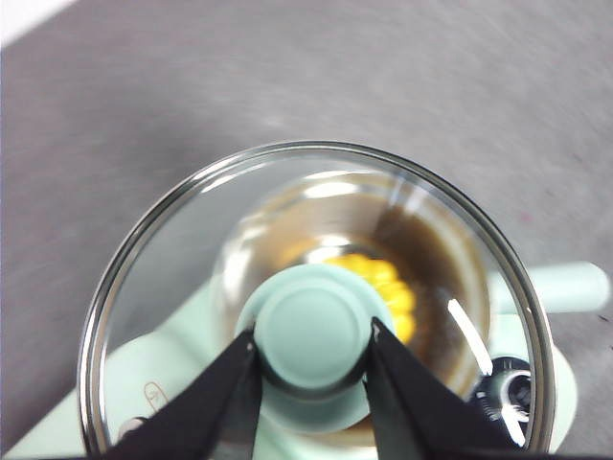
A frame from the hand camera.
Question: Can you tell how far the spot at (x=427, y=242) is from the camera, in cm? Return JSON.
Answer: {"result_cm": 17.3}

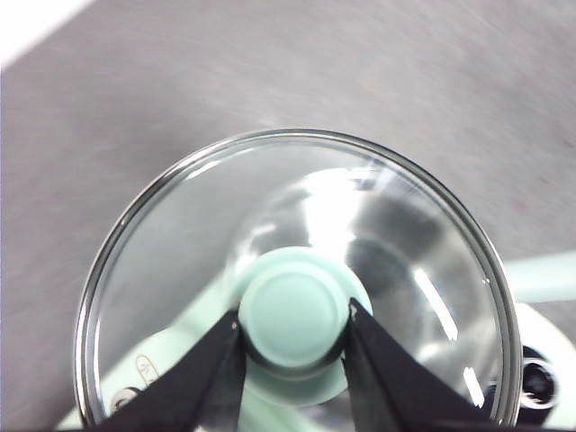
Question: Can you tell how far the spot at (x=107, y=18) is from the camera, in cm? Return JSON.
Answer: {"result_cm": 48.5}

